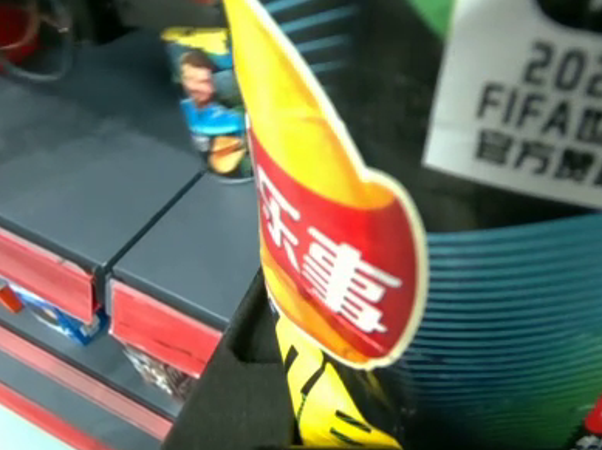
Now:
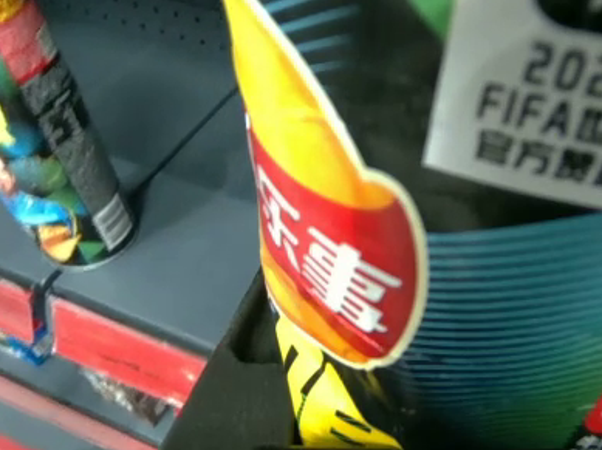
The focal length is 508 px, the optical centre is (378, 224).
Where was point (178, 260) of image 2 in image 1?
[233, 251]
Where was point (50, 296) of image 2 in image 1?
[110, 279]
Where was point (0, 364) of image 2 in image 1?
[49, 341]
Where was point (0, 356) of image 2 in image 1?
[50, 333]
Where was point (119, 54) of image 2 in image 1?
hidden
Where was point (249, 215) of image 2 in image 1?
hidden
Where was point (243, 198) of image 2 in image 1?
hidden
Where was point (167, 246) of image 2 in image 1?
[222, 237]
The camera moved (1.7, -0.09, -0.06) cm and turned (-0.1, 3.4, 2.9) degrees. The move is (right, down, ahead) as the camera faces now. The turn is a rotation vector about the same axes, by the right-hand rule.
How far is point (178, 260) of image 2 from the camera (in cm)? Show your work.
Same point in image 1: (233, 251)
Lens distortion: small
With the camera's turn undone = (233, 251) rotated by (0.1, -3.4, -2.9) degrees = (201, 259)
Parallax in x = 201 − 178 = 23 px
Pixels from centre = 201 − 378 = -177 px
Depth = (focal length × move right − pixels from centre × move ahead) ÷ parallax = (508 × 1.7 − (-177) × (-0.06)) ÷ 23 = (863.6 − 10.62) ÷ 23 = 852.98 ÷ 23 = 37.1 cm
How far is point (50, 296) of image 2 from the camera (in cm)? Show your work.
Same point in image 1: (110, 279)
Lens distortion: small
With the camera's turn undone = (110, 279) rotated by (0.1, -3.4, -2.9) degrees = (74, 295)
Parallax in x = 74 − 50 = 24 px
Pixels from centre = 74 − 378 = -304 px
Depth = (focal length × move right − pixels from centre × move ahead) ÷ parallax = (508 × 1.7 − (-304) × (-0.06)) ÷ 24 = (863.6 − 18.24) ÷ 24 = 845.36 ÷ 24 = 35.2 cm
